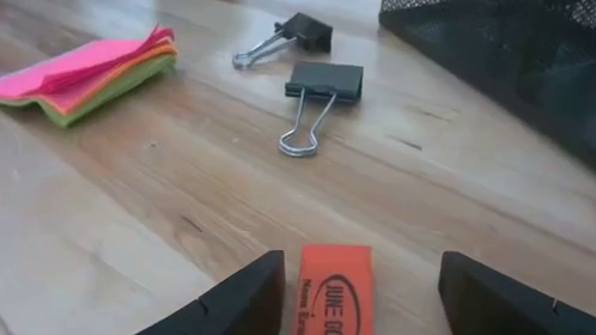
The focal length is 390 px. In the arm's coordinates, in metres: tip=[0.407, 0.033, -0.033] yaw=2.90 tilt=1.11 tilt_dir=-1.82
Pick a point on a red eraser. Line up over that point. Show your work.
Red eraser: pixel (330, 324)
Where the gripper would land: (364, 265)
Offset right in the picture ≈ -0.010 m
Offset up in the picture ≈ -0.026 m
Picture right, in the arm's axes = (cos(yaw), sin(yaw)) = (cos(2.90), sin(2.90)) = (-0.971, 0.239)
Picture up, in the arm's axes = (-sin(yaw), cos(yaw)) = (-0.239, -0.971)
Move = offset right · picture right + offset up · picture up = -0.010 · (-0.971, 0.239) + (-0.026) · (-0.239, -0.971) = (0.016, 0.023) m
Goal = tip + move = (0.407, 0.033) + (0.016, 0.023) = (0.423, 0.056) m
Length of the move = √(0.016² + 0.023²) = 0.028 m
Lined up before the move (within 0.02 m)? 0.028 ≥ 0.02, so no
